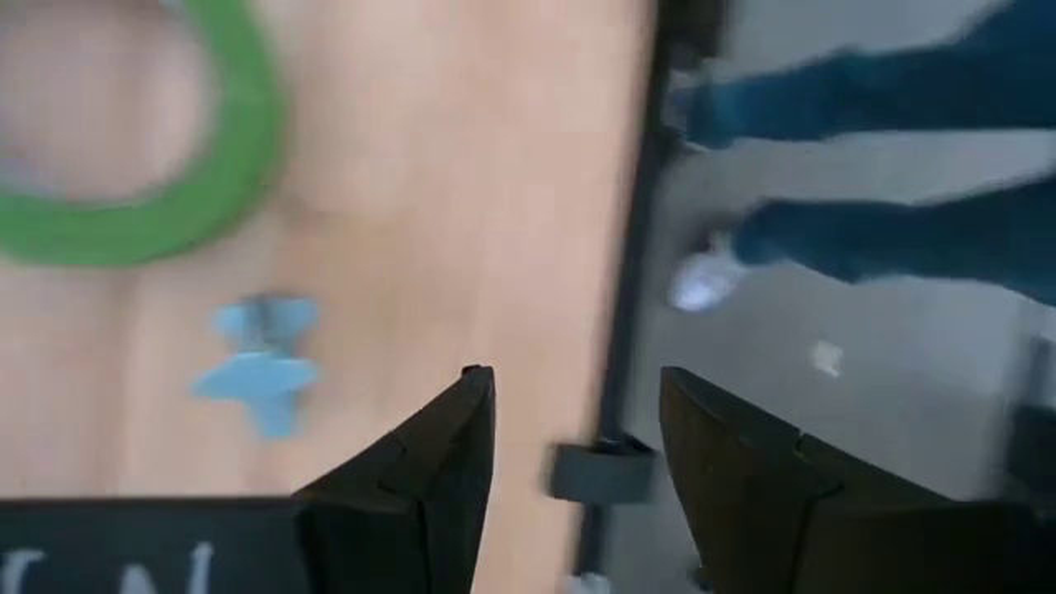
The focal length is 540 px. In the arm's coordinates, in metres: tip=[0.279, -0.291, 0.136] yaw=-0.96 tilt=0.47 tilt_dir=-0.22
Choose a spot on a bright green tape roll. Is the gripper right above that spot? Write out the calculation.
Bright green tape roll: at (63, 233)
Where the gripper would land: (445, 334)
Error right in the image ≈ -0.130 m
Error up in the image ≈ 0.041 m
Image right, in the arm's axes = (cos(yaw), sin(yaw)) = (cos(-0.96), sin(-0.96)) = (0.574, -0.819)
Image up, in the arm's axes = (-sin(yaw), cos(yaw)) = (0.819, 0.574)
Move = error right * image right + error up * image up = -0.130 * (0.574, -0.819) + 0.041 * (0.819, 0.574) = (-0.041, 0.130) m
New position = tip + move = (0.279, -0.291) + (-0.041, 0.130) = (0.238, -0.161) m
Distance to move = sqrt((-0.041)^2 + 0.130^2) = 0.136 m
Lined up (within 0.02 m)? 0.136 >= 0.02, so no
